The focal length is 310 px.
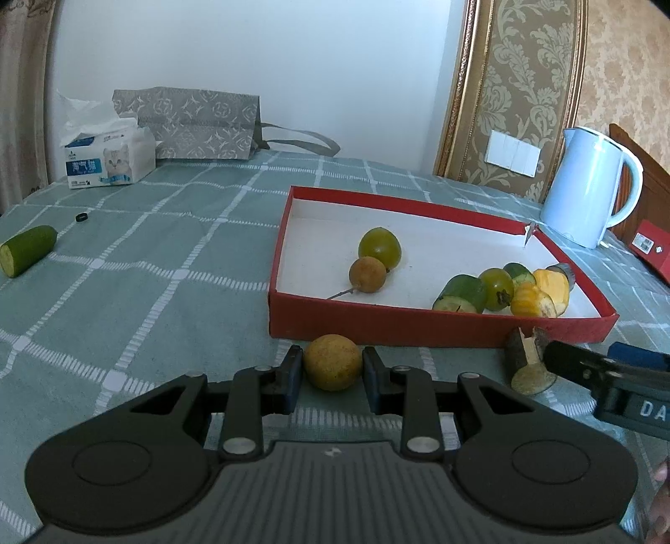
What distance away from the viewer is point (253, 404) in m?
0.08

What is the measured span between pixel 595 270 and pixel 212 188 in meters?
0.60

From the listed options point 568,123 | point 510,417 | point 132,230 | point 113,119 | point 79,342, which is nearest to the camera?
point 510,417

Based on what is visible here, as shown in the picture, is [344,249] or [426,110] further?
[426,110]

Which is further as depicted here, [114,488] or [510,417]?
[510,417]

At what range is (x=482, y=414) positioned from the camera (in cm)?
6.8

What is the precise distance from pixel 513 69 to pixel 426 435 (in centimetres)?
87.1

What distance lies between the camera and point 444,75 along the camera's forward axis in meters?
0.64

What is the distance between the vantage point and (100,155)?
0.33 metres

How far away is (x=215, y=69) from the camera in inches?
24.96

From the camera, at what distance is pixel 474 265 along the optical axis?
295mm

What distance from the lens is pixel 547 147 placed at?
0.67 meters

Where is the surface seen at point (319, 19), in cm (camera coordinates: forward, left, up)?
(57.9, 3.2, 64.0)

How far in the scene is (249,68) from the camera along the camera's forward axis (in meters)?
0.64

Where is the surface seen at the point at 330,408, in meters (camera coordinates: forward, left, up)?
(0.146, 0.001, -0.064)

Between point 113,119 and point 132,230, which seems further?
point 113,119

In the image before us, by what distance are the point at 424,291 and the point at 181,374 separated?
0.612 feet

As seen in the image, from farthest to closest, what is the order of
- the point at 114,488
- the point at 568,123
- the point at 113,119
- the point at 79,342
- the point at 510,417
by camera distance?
the point at 568,123, the point at 113,119, the point at 79,342, the point at 510,417, the point at 114,488

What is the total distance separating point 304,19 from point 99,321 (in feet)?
2.60

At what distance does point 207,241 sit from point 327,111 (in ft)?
1.97

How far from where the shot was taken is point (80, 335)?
14.9 cm

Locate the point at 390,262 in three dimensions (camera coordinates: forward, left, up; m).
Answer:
(0.242, -0.045, 0.013)

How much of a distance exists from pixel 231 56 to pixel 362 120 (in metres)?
0.38
